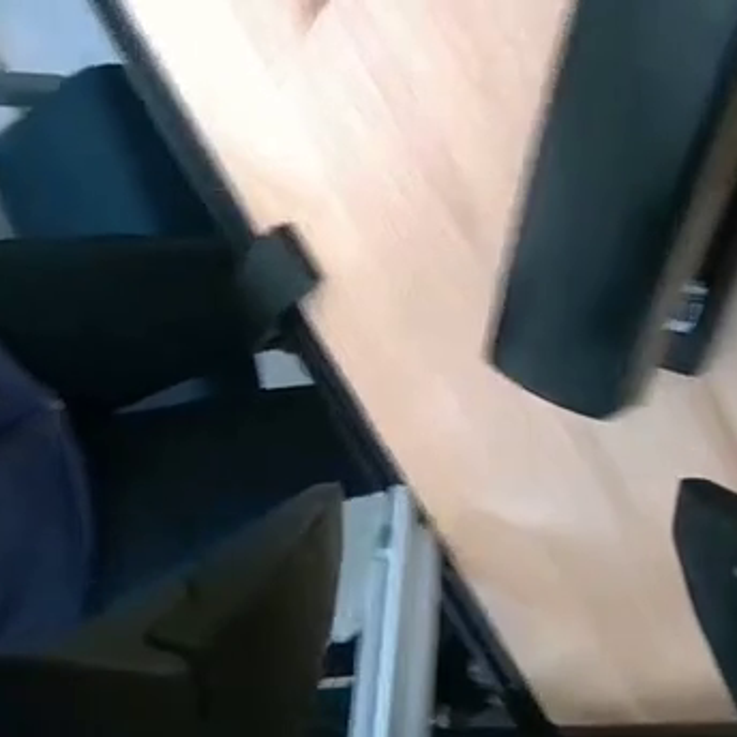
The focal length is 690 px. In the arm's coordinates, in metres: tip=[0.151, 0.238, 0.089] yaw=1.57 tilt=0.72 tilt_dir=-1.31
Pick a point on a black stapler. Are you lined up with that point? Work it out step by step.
Black stapler: at (652, 193)
Spot straight below the gripper: (622, 412)
Gap right in the image ≈ -0.001 m
Gap up in the image ≈ 0.041 m
Image right, in the arm's axes = (cos(yaw), sin(yaw)) = (cos(1.57), sin(1.57)) = (0.001, 1.000)
Image up, in the arm's axes = (-sin(yaw), cos(yaw)) = (-1.000, 0.001)
Move = gap right × image right + gap up × image up = -0.001 × (0.001, 1.000) + 0.041 × (-1.000, 0.001) = (-0.041, -0.001) m
New position = tip + move = (0.151, 0.238) + (-0.041, -0.001) = (0.110, 0.237) m
Distance to move = √((-0.041)² + (-0.001)²) = 0.041 m
Lined up (within 0.02 m)? 0.041 ≥ 0.02, so no
